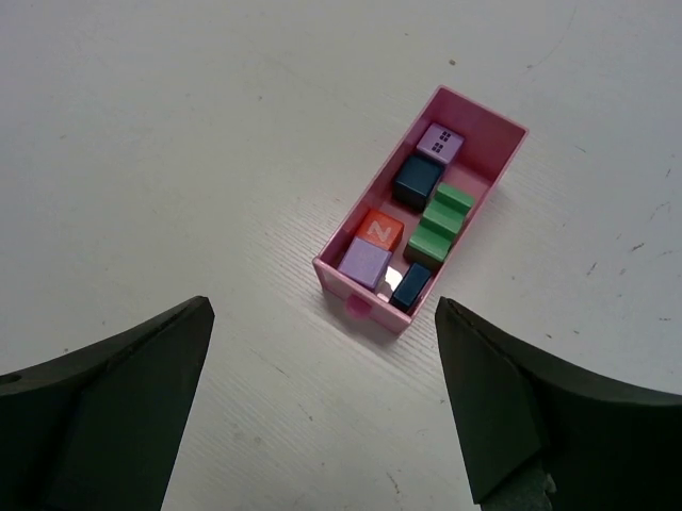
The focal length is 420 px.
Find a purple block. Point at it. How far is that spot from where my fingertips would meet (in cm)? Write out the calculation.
Where the fingertips would meet: at (323, 308), depth ≈ 14.9 cm
Purple block: at (363, 265), depth ≈ 29.3 cm
Ahead = object depth - fingertip depth = 29.3 - 14.9 = 14.4 cm
Right of the fingertips ≈ 2.2 cm
Down from the fingertips ≈ -1.4 cm
Straight-line distance = √(ahead² + right² + down²) = √(14.4² + 2.2² + (-1.4)²) = 14.6 cm
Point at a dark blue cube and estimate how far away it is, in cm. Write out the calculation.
Location: (418, 176)
Opposite edges: (404, 203), (426, 160)
Size in pixels = √((426 - 404)² + (203 - 160)²) = 48 px
Actual size ≈ 3.9 cm
Distance from the camera = focal length × actual size / size in pixels = 420 × 3.9 / 48 = 34.1 cm
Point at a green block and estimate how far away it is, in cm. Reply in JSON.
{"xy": [441, 223], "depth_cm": 31.6}
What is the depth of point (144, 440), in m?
0.101
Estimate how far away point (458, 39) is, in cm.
40.8
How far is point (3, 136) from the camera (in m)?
0.391
